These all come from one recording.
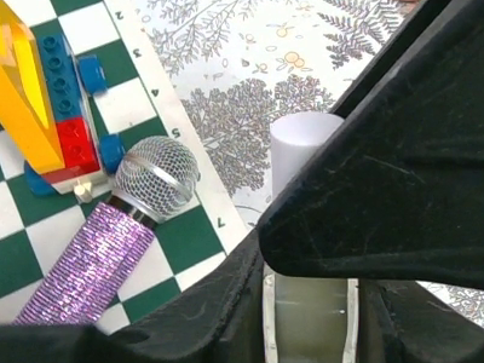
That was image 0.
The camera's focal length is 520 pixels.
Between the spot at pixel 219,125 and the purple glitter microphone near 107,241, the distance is 12 cm.
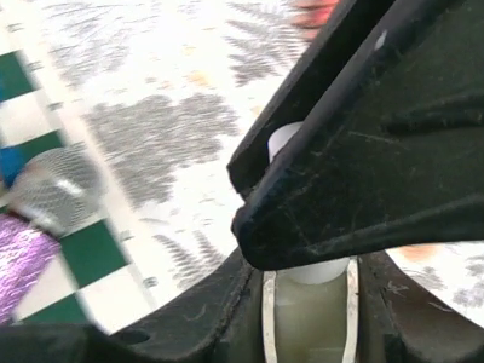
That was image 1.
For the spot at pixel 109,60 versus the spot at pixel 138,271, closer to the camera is the spot at pixel 138,271.
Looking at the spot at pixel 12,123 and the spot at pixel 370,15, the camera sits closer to the spot at pixel 370,15.
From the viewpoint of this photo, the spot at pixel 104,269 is 37 cm away.
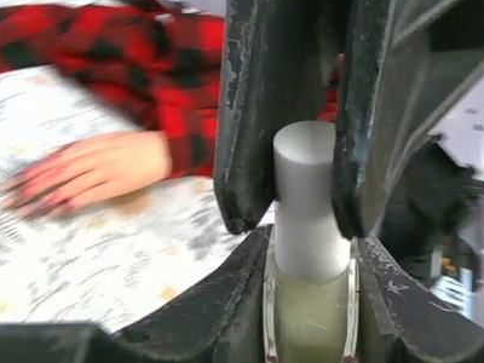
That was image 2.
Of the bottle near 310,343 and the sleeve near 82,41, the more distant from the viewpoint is the sleeve.
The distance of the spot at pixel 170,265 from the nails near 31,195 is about 14 cm.
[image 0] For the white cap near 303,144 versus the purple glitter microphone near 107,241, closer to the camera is the white cap.
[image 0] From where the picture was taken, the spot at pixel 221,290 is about 10 cm away.
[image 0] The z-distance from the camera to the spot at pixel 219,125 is 39 cm.
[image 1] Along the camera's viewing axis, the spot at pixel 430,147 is 8 cm out.
